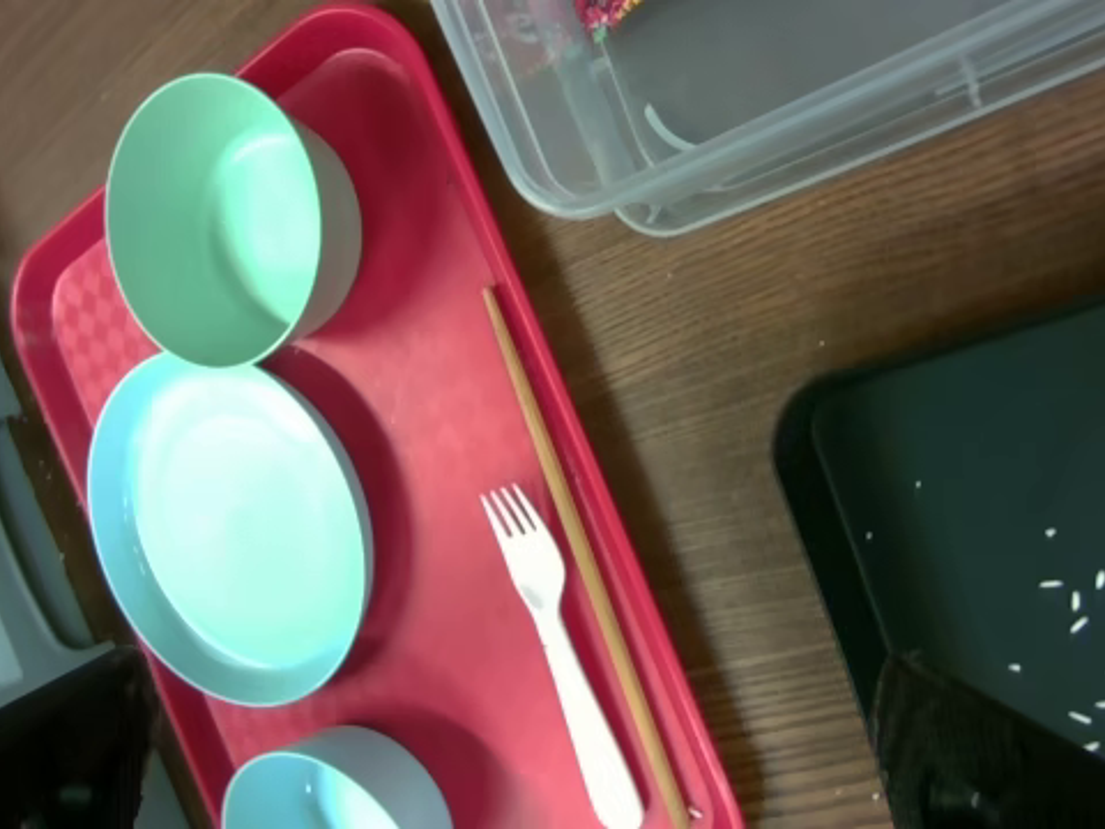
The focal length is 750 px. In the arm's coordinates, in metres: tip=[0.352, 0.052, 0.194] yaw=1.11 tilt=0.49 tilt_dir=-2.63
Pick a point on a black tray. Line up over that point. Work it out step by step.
Black tray: pixel (963, 447)
Where the gripper would land: (735, 428)
Error right in the picture ≈ 0.075 m
Error up in the picture ≈ -0.001 m
Picture right, in the arm's axes = (cos(yaw), sin(yaw)) = (cos(1.11), sin(1.11)) = (0.445, 0.896)
Picture up, in the arm's axes = (-sin(yaw), cos(yaw)) = (-0.896, 0.445)
Move = error right × picture right + error up × picture up = 0.075 × (0.445, 0.896) + (-0.001) × (-0.896, 0.445) = (0.034, 0.067) m
Target = tip + move = (0.352, 0.052) + (0.034, 0.067) = (0.386, 0.119) m
Distance to move = √(0.034² + 0.067²) = 0.075 m
Lined up to begin with (within 0.02 m)? 0.075 ≥ 0.02, so no
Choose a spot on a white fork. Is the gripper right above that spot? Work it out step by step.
White fork: pixel (528, 544)
Where the gripper would land: (735, 428)
Error right in the picture ≈ -0.080 m
Error up in the picture ≈ -0.055 m
Picture right, in the arm's axes = (cos(yaw), sin(yaw)) = (cos(1.11), sin(1.11)) = (0.445, 0.896)
Picture up, in the arm's axes = (-sin(yaw), cos(yaw)) = (-0.896, 0.445)
Move = error right × picture right + error up × picture up = -0.080 × (0.445, 0.896) + (-0.055) × (-0.896, 0.445) = (0.014, -0.096) m
Target = tip + move = (0.352, 0.052) + (0.014, -0.096) = (0.366, -0.044) m
Distance to move = √(0.014² + (-0.096)²) = 0.097 m
Lined up (within 0.02 m)? 0.097 ≥ 0.02, so no
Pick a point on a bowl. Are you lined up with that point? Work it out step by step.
Bowl: pixel (231, 196)
Where the gripper would land: (735, 428)
Error right in the picture ≈ -0.234 m
Error up in the picture ≈ 0.093 m
Picture right, in the arm's axes = (cos(yaw), sin(yaw)) = (cos(1.11), sin(1.11)) = (0.445, 0.896)
Picture up, in the arm's axes = (-sin(yaw), cos(yaw)) = (-0.896, 0.445)
Move = error right × picture right + error up × picture up = -0.234 × (0.445, 0.896) + 0.093 × (-0.896, 0.445) = (-0.187, -0.168) m
Target = tip + move = (0.352, 0.052) + (-0.187, -0.168) = (0.165, -0.116) m
Distance to move = √((-0.187)² + (-0.168)²) = 0.251 m
Lined up (within 0.02 m)? 0.251 ≥ 0.02, so no
